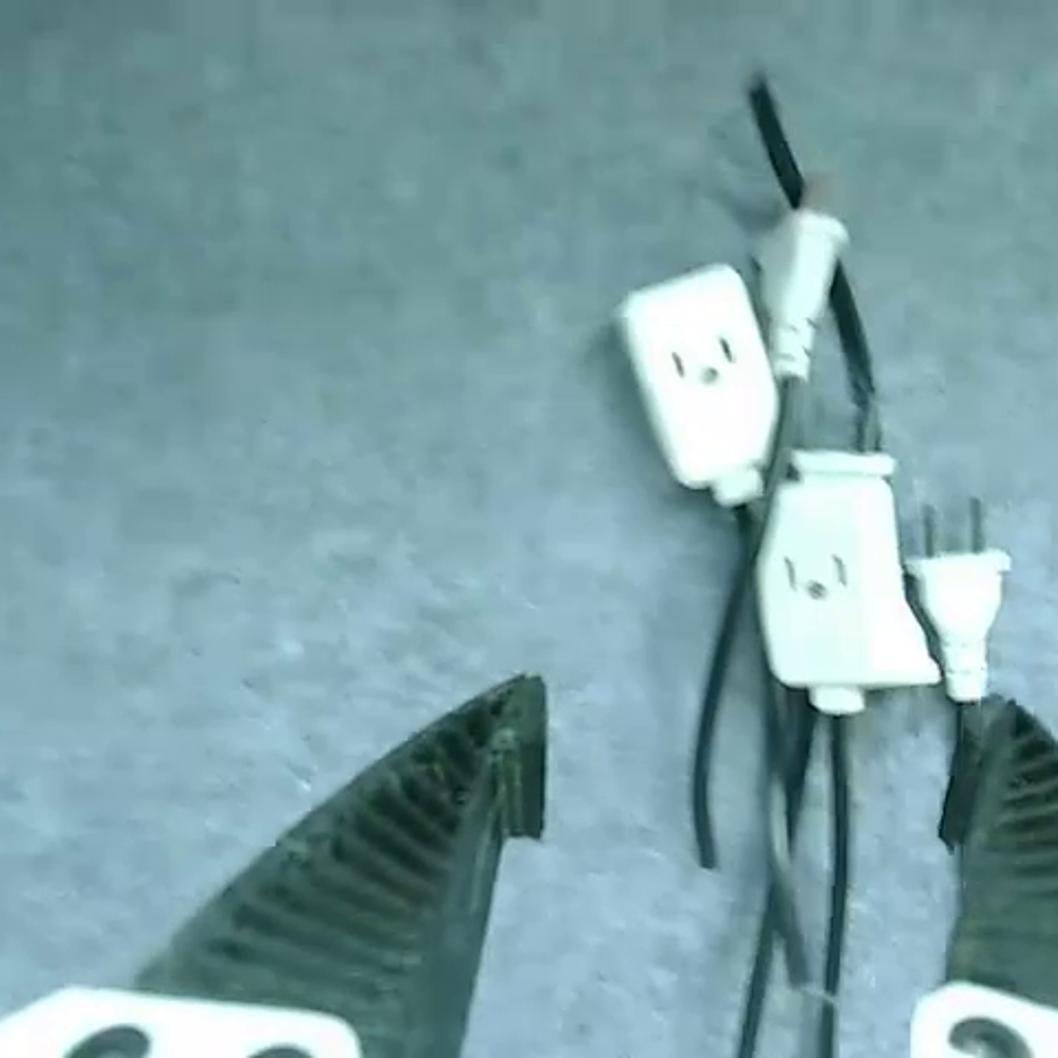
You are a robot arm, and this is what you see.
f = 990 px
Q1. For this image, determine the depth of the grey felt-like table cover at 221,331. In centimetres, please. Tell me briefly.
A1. About 24.7 cm from the camera.

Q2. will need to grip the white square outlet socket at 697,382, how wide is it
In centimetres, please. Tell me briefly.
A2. About 3.1 cm across.

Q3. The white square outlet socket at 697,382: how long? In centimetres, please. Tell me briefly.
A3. That's around 5.6 cm.

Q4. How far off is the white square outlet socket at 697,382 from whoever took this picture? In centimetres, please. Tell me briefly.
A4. The camera is 23.5 cm from the white square outlet socket at 697,382.

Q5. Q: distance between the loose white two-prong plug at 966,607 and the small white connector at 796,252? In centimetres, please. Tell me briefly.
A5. It's about 9.7 cm.

